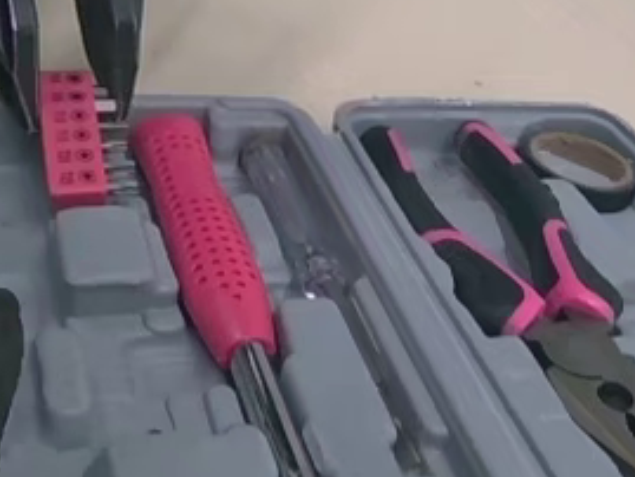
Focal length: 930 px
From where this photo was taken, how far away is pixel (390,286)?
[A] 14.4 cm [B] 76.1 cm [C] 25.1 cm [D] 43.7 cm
C
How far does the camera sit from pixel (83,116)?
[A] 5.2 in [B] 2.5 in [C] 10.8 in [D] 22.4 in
C
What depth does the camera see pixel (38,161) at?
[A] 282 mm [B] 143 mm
A
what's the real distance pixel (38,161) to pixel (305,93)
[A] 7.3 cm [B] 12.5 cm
B
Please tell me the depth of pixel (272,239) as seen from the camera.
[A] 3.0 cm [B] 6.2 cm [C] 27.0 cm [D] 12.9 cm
C
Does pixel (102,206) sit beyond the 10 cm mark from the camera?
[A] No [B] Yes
B
